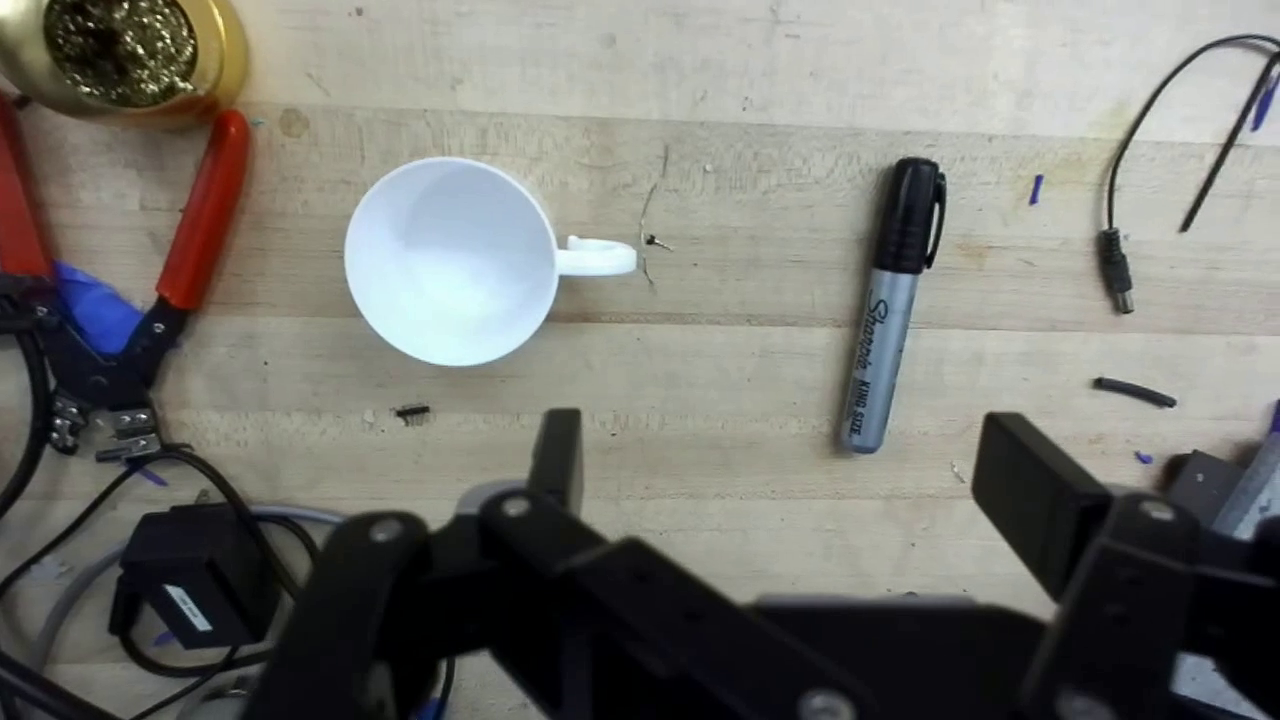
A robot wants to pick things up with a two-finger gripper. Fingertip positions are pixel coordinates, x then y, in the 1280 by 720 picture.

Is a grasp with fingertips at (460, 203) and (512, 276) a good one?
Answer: No

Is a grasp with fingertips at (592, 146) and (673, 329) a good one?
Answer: No

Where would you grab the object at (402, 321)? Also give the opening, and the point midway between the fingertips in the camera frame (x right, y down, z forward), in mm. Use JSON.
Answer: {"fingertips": [[416, 135], [551, 336]], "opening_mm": 90, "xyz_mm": [-61, -47, 282]}

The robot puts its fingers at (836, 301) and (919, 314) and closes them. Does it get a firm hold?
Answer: Yes

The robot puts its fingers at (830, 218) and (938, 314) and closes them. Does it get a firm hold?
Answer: Yes

